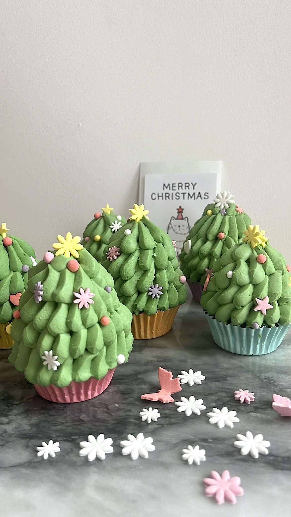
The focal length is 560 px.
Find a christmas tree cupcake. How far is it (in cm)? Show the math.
Pixel: (71, 326)
Edges: (69, 401), (71, 235)
Apparent size = √((71 - 69)² + (401 - 235)²) = 166 px
True size ≈ 13.1 cm
Depth = focal length · true size / apparent size = 560 · 13.1 / 166 = 44.2 cm
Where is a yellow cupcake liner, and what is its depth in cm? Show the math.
Pixel: (153, 324)
Edges: (131, 331), (176, 314)
Apparent size = √((176 - 131)² + (331 - 314)²) = 48 px
True size ≈ 4.8 cm
Depth = focal length · true size / apparent size = 560 · 4.8 / 48 = 56.0 cm
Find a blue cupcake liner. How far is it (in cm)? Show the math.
Pixel: (246, 338)
Edges: (211, 333), (280, 341)
Apparent size = √((280 - 211)² + (341 - 333)²) = 69 px
True size ≈ 6.5 cm
Depth = focal length · true size / apparent size = 560 · 6.5 / 69 = 52.8 cm
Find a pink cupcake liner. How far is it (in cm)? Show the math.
Pixel: (76, 390)
Edges: (41, 396), (109, 383)
Apparent size = √((109 - 41)² + (396 - 383)²) = 69 px
True size ≈ 5.7 cm
Depth = focal length · true size / apparent size = 560 · 5.7 / 69 = 46.3 cm
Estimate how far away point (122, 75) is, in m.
0.670
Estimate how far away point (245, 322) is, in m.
0.506
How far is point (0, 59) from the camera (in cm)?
68.3
